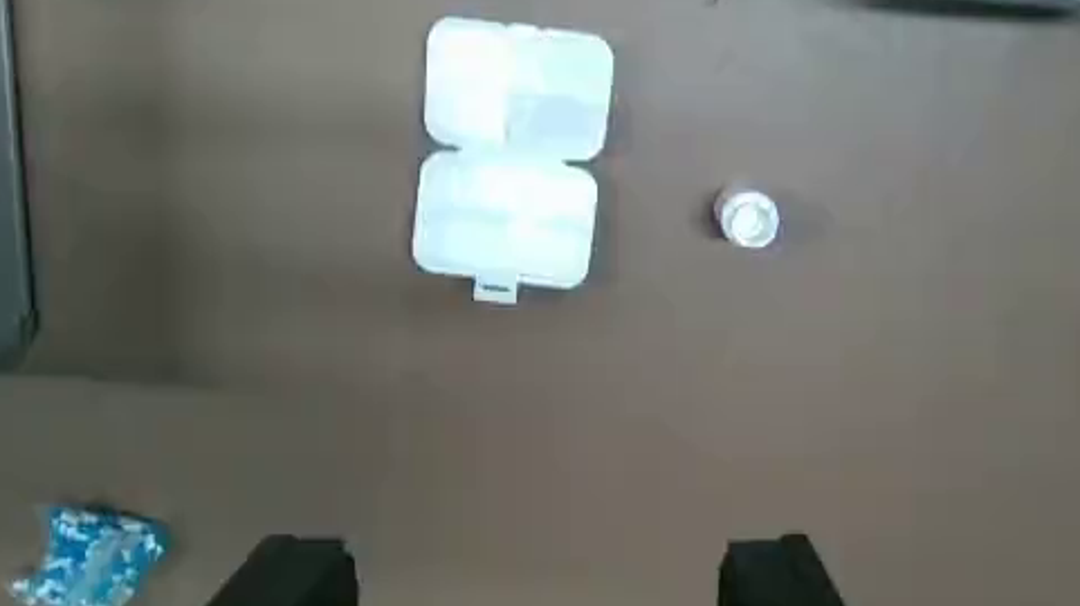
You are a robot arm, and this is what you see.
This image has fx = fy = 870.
the small white bottle width:
38 mm
the open white pill box depth (from camera):
531 mm
